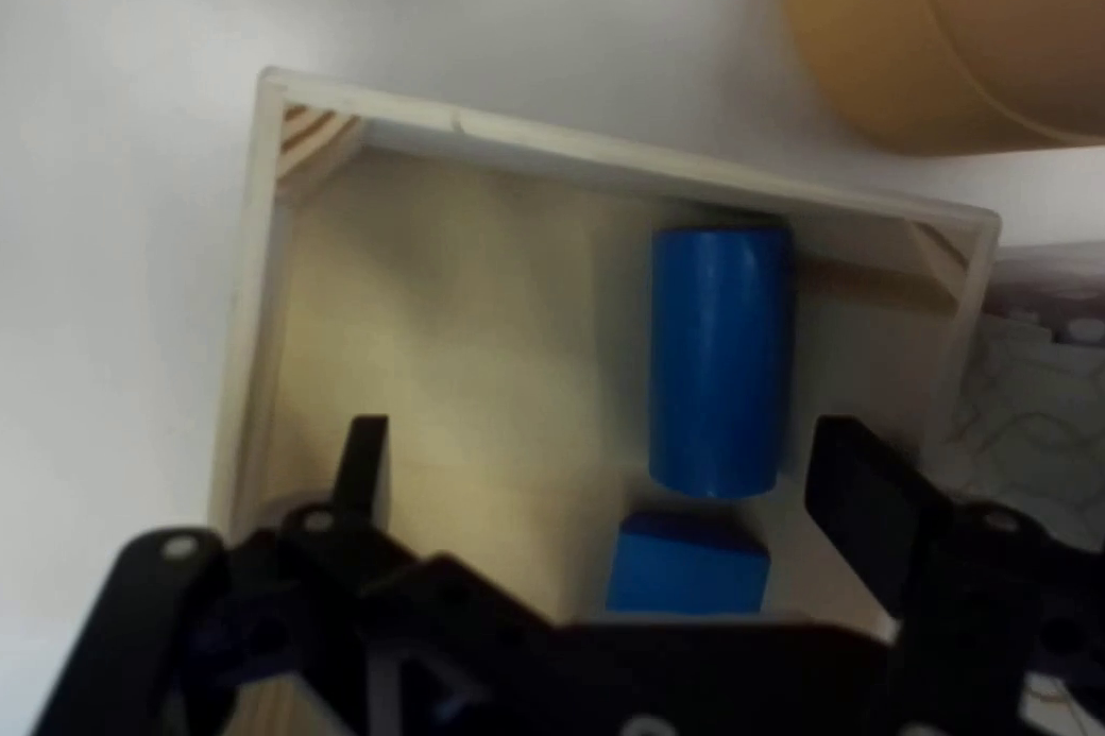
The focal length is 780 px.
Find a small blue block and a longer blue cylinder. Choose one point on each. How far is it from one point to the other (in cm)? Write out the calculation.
Small blue block: pixel (687, 567), depth ≈ 19.2 cm
Longer blue cylinder: pixel (718, 363), depth ≈ 17.6 cm
Gap in the image plane ≈ 5.0 cm
Depth gap = 19.2 - 17.6 = 1.6 cm
Distance = sqrt(gap in the image plane^2 + depth gap^2) = sqrt(5.0^2 + 1.6^2) = 5.2 cm
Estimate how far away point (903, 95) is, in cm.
17.0
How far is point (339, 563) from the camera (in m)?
0.10
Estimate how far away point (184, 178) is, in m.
0.18
